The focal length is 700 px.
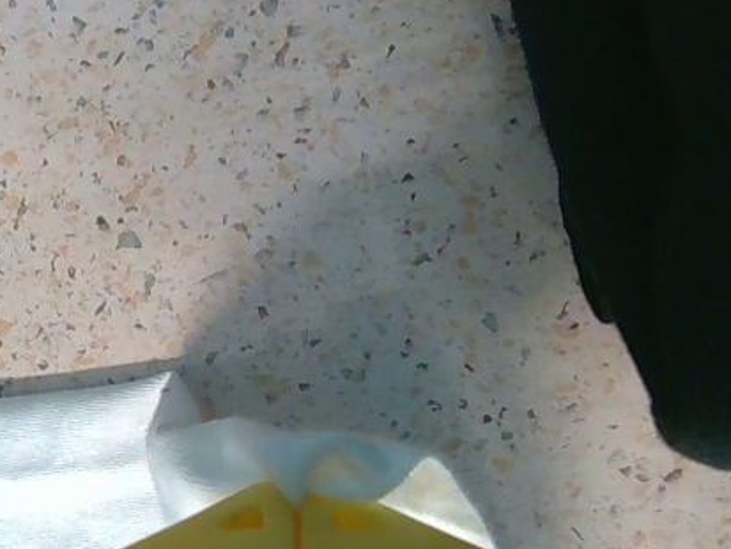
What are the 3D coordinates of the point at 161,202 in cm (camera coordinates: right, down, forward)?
(-4.2, -1.5, 13.8)

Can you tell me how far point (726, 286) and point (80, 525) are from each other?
0.433 ft

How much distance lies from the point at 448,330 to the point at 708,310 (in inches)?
1.94

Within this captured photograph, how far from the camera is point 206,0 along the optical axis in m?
0.13

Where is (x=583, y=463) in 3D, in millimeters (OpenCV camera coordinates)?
(40, 35, 134)

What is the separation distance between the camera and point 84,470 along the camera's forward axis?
14.6cm

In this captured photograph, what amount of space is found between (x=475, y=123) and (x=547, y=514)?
75mm

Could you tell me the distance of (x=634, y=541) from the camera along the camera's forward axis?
0.441 feet

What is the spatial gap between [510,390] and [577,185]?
0.140ft

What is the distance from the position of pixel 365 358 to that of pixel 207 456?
0.04 m

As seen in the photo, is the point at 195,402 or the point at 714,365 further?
the point at 195,402

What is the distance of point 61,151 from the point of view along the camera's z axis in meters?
0.14

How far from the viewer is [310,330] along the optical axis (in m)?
0.14

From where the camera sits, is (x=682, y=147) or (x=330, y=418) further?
(x=330, y=418)

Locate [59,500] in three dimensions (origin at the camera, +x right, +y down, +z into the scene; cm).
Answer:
(-6.8, 5.0, 14.7)

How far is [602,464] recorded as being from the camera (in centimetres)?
13.4

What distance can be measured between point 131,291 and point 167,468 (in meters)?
0.04

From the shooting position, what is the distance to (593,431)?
0.13 metres

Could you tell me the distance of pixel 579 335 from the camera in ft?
0.43

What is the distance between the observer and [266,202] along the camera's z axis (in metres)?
0.14

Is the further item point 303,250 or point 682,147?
point 303,250
